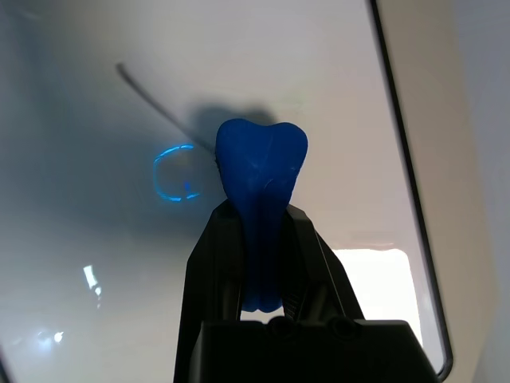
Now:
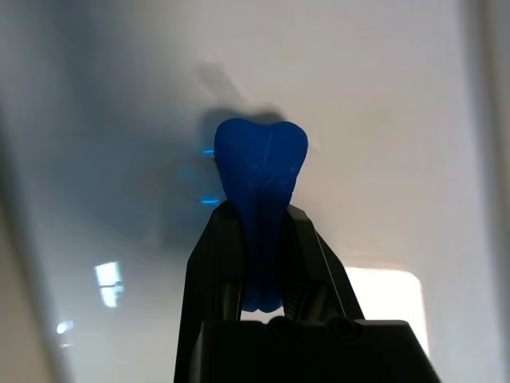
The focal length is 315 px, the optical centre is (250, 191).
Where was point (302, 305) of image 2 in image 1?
on the gripper
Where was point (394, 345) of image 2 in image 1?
on the gripper
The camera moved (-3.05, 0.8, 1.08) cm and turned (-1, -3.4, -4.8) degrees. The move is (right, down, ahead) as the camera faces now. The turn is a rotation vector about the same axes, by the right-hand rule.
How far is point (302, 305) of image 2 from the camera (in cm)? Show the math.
Same point in image 1: it moves with the camera, so can't triangulate
Estimated depth ≈ 9.2 cm
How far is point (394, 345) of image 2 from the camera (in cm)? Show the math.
Same point in image 1: it moves with the camera, so can't triangulate
Estimated depth ≈ 6.2 cm
